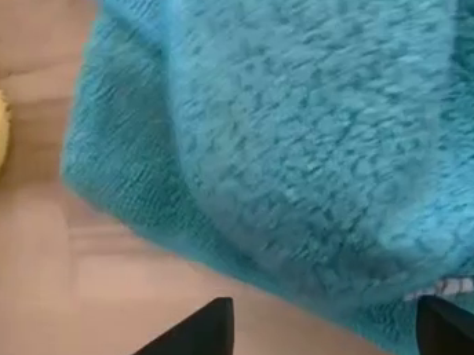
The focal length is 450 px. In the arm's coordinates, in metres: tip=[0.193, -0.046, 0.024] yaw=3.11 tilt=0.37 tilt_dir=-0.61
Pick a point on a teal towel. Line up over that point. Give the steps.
Teal towel: at (363, 143)
Going straight down, the gripper lands at: (338, 306)
Error right in the image ≈ 0.007 m
Error up in the image ≈ 0.041 m
Image right, in the arm's axes = (cos(yaw), sin(yaw)) = (cos(3.11), sin(3.11)) = (-1.000, 0.032)
Image up, in the arm's axes = (-sin(yaw), cos(yaw)) = (-0.032, -1.000)
Move = error right × image right + error up × image up = 0.007 × (-1.000, 0.032) + 0.041 × (-0.032, -1.000) = (-0.008, -0.041) m
Target = tip + move = (0.193, -0.046) + (-0.008, -0.041) = (0.185, -0.087) m
Length of the move = √((-0.008)² + (-0.041)²) = 0.042 m
Lined up to begin with (within 0.02 m)? 0.042 ≥ 0.02, so no
